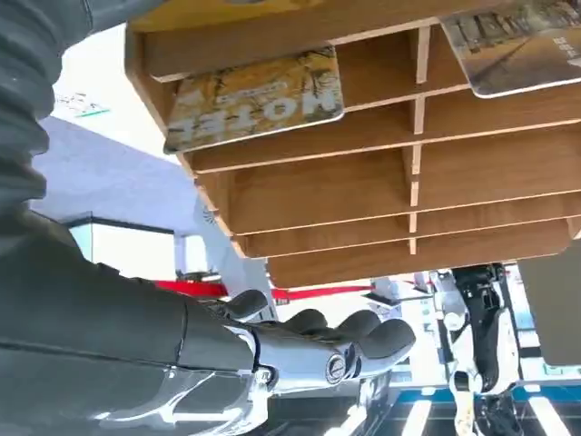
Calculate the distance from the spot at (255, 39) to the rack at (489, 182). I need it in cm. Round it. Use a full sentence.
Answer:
The segment joining the spot at (255, 39) and the rack at (489, 182) has a length of 14 centimeters.
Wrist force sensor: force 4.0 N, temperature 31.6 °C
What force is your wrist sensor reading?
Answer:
My wrist sensor reads a force of 4.0 N.
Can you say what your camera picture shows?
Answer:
It shows my dark, shiny gripper near a brown unit with compartments and picture signs, with a bright room behind.
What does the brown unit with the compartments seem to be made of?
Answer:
Wood, or something wood-like
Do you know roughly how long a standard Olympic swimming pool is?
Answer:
50 metres
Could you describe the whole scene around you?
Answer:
The view looks upside down, with a brown compartment unit and picture signs in the upper part and my grey and black gripper on the left. Behind them is a bright indoor space with red strips, black-and-white equipment and long ceiling lights.
